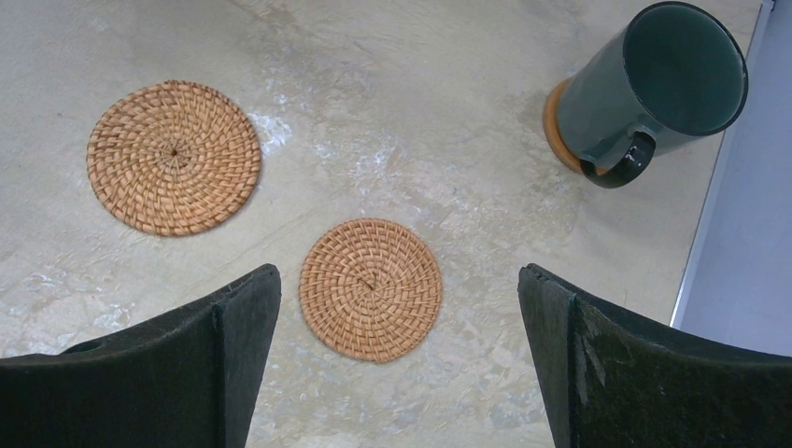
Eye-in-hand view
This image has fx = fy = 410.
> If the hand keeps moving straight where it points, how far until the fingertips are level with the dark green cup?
19.9 cm.
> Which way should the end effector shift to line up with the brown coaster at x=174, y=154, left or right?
Left.
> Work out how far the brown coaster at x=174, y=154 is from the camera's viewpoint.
27.1 cm.
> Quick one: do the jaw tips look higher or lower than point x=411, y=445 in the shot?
Higher.
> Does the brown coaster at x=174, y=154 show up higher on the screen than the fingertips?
Yes.
